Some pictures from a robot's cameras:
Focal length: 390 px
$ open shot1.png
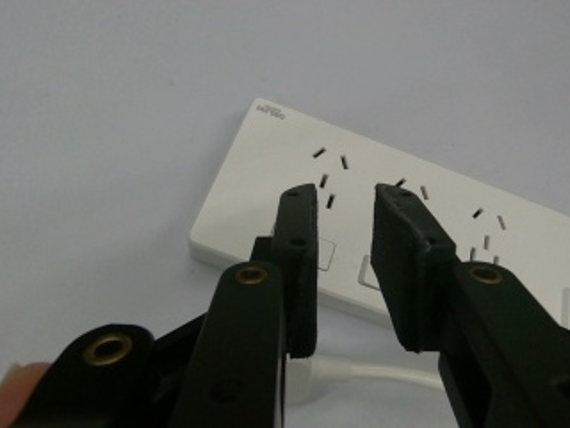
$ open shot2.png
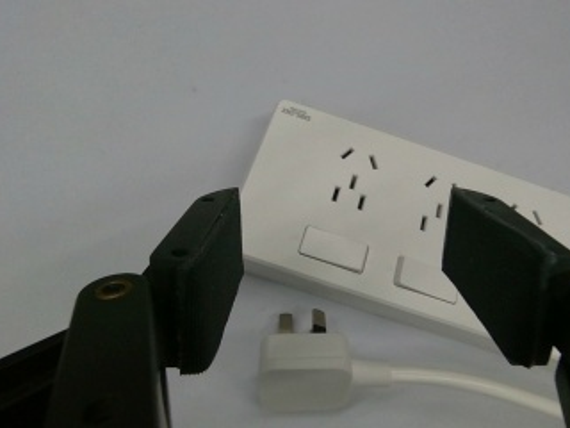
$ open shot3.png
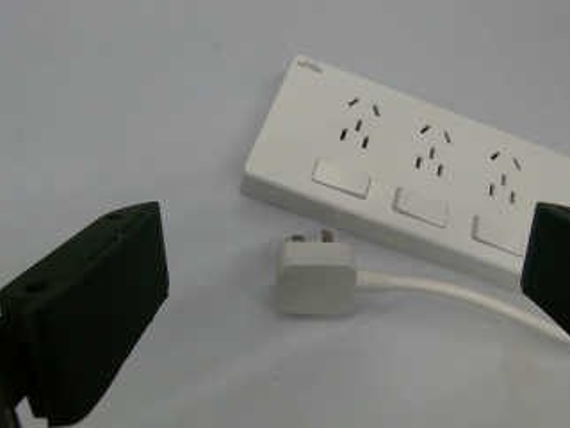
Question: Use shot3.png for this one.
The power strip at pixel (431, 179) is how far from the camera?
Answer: 0.204 metres.

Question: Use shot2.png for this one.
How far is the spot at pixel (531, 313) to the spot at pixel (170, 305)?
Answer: 0.071 metres.

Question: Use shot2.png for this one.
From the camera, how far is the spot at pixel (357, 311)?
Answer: 0.186 metres.

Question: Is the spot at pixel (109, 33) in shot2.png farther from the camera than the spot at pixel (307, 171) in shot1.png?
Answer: Yes.

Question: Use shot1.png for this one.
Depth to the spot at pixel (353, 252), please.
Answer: 0.178 metres.

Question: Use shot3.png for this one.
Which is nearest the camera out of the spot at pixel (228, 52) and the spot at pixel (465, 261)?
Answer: The spot at pixel (465, 261).

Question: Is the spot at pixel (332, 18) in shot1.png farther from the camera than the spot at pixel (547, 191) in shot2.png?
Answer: Yes.

